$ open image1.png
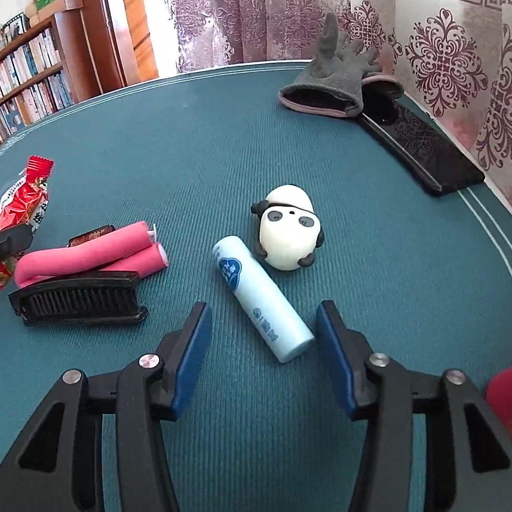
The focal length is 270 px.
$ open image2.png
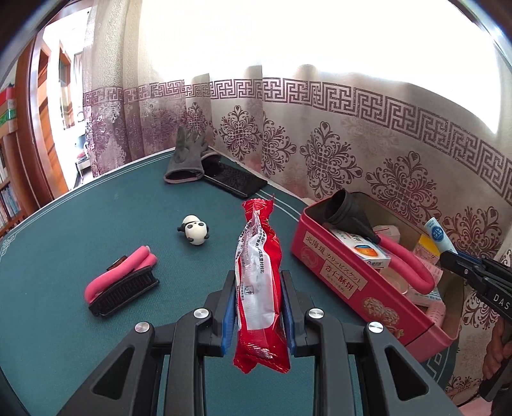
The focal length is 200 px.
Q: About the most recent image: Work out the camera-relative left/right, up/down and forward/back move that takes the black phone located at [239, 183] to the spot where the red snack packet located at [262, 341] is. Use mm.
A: 41 millimetres right, then 139 millimetres down, then 303 millimetres back.
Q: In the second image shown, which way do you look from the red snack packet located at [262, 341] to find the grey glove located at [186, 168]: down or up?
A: Up.
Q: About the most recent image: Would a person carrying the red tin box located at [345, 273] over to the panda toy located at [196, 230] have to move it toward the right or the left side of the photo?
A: Left.
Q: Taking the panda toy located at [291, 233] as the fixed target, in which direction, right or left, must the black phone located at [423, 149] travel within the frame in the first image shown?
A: Left.
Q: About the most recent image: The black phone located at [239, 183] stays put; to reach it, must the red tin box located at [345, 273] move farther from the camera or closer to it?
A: Farther.
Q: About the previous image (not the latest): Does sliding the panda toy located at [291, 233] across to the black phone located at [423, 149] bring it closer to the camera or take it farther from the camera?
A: Farther.
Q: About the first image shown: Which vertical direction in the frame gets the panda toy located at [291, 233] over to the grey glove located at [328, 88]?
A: Up.
